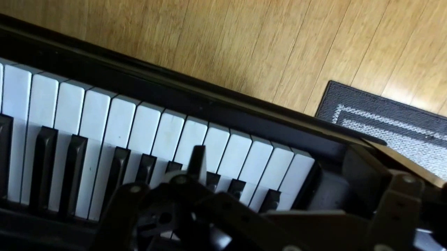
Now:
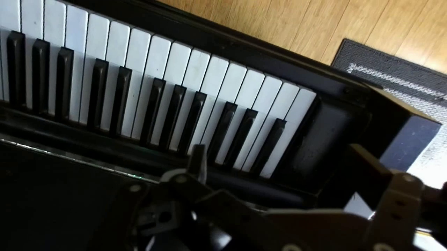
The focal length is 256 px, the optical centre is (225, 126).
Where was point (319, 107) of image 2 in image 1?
[319, 175]
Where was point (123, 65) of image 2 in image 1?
[77, 132]
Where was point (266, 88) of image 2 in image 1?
[255, 154]
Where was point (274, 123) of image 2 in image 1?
[266, 195]
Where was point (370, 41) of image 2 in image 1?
[355, 82]
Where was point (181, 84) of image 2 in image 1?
[150, 153]
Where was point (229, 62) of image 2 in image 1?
[209, 126]
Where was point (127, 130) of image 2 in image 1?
[83, 210]
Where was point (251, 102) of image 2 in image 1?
[237, 172]
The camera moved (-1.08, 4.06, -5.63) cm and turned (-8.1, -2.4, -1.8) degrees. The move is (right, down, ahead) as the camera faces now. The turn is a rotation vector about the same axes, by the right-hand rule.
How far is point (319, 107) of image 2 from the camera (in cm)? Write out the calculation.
Same point in image 1: (319, 175)
Lens distortion: small
Without the rotation = (319, 175) rotated by (8.1, 2.4, 1.8) degrees = (329, 142)
Parallax in y = 142 − 107 = 35 px
Pixels from centre = 142 − 126 = 16 px
Depth = (focal length × move down − pixels from centre × move ahead) ÷ parallax = (256 × 4.06 − 16 × (-5.63)) ÷ 35 = (1039.36 − (-90.08)) ÷ 35 = 1129.44 ÷ 35 = 32.3 cm
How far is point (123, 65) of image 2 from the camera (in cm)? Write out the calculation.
Same point in image 1: (77, 132)
Lens distortion: small
Without the rotation = (77, 132) rotated by (8.1, 2.4, 1.8) degrees = (90, 92)
Parallax in x = 90 − 123 = -33 px
Pixels from centre = 90 − 225 = -135 px
Depth = (focal length × move right − pixels from centre × move ahead) ÷ parallax = (256 × (-1.08) − (-135) × (-5.63)) ÷ (-33) = (-276.48 − 760.05) ÷ (-33) = -1036.53 ÷ (-33) = 31.4 cm
